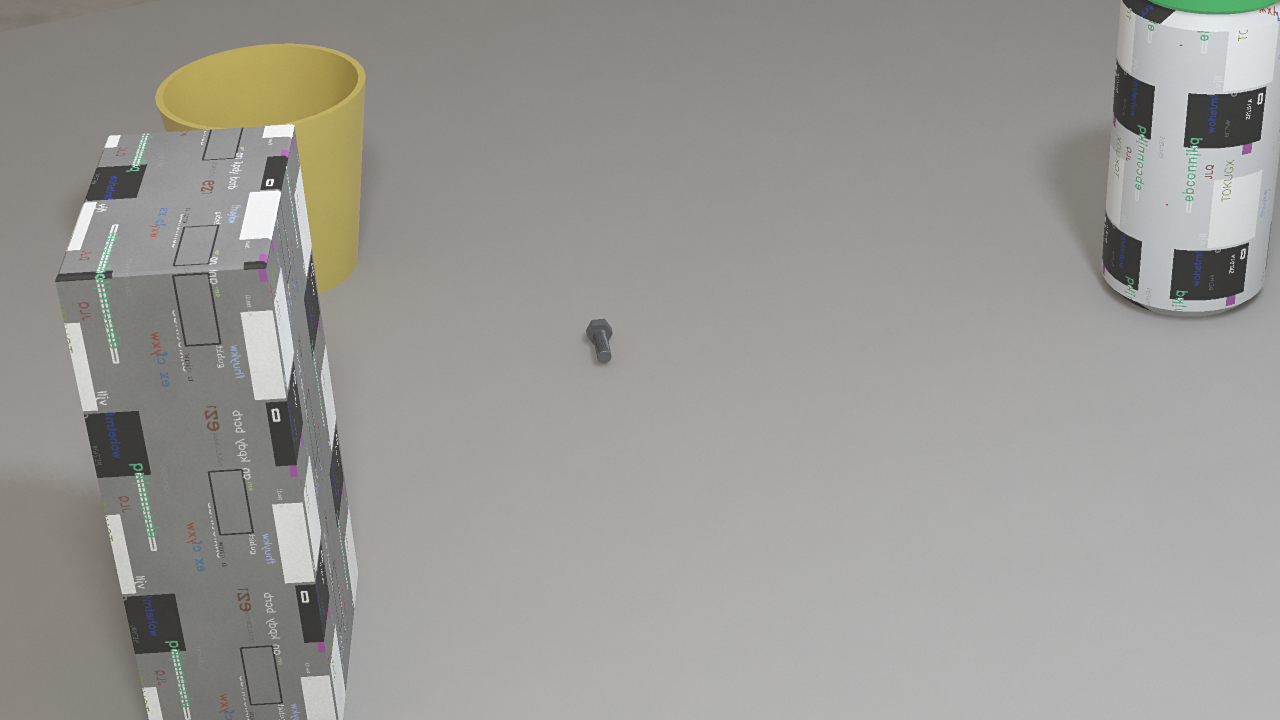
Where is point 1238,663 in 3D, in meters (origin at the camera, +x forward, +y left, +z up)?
(0.721, -0.196, -0.099)

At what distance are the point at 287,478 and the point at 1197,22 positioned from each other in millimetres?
403

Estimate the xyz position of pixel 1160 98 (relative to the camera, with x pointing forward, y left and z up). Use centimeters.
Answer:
(85.9, -20.3, 10.2)

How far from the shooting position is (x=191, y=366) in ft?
2.066

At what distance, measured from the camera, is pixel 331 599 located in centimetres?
70.8

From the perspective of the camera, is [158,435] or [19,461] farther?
[19,461]

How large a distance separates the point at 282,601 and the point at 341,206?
30.3cm

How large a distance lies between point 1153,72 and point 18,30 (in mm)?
667

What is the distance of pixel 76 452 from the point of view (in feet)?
2.825

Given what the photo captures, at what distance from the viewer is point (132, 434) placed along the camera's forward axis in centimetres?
64.1

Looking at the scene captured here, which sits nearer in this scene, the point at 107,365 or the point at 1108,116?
the point at 107,365

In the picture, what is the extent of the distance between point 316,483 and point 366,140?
0.426 metres

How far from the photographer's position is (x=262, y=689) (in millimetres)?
693

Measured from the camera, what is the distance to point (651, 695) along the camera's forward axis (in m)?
0.721

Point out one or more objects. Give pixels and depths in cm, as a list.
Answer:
- bolt [600,338]: 90.2 cm

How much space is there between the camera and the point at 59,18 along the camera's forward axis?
3.544 m

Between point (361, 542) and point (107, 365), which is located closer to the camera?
point (107, 365)

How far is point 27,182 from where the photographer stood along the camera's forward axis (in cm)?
106.6
